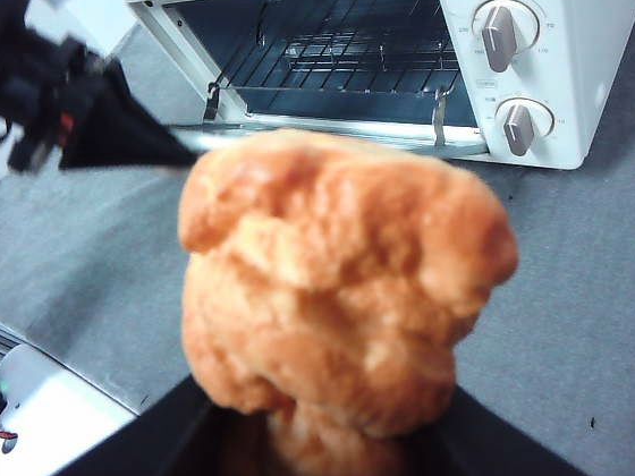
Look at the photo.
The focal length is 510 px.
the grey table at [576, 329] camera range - 0.329 m
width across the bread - 0.045 m
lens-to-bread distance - 0.072 m
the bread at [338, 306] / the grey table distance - 0.310 m
